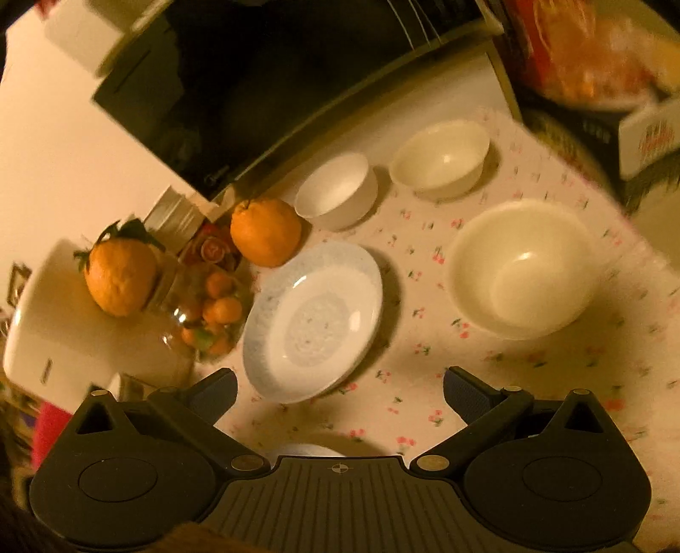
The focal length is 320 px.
How far does the larger cream bowl near (x=521, y=268) lie from the point of view of this shot?
(A) 9.3 inches
(B) 71.4 inches
(C) 36.1 inches
(D) 18.3 inches
A
Looking at this photo, what's the depth of the surface at (x=359, y=121)?
(A) 32.8 inches
(B) 15.8 inches
B
Depth estimate for the surface at (x=328, y=249), please.
(A) 55.8 inches
(B) 14.5 inches
(C) 109.4 inches
(D) 28.5 inches
B
